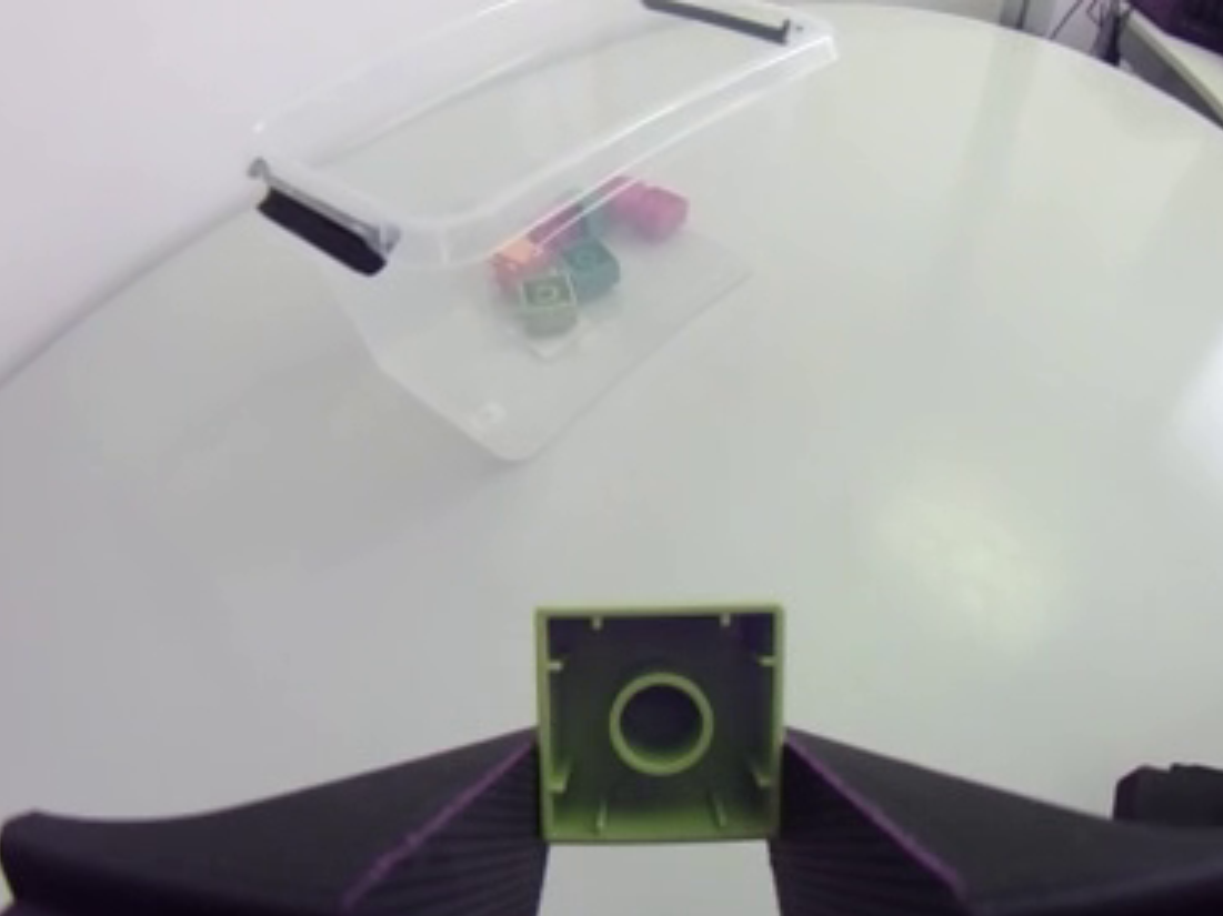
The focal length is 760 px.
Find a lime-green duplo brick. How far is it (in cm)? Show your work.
Pixel: (658, 677)
Opposite edges: (538, 724), (781, 724)
Size in the image = 781 - 538 = 243 px
Real size: about 3.3 cm
Distance from the camera = focal length * real size / size in the image = 760 * 3.3 / 243 = 10.3 cm
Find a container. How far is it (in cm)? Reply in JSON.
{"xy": [464, 168], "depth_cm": 41.6}
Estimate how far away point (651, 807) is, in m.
0.100
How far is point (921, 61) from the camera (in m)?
0.697
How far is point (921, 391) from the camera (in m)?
0.434
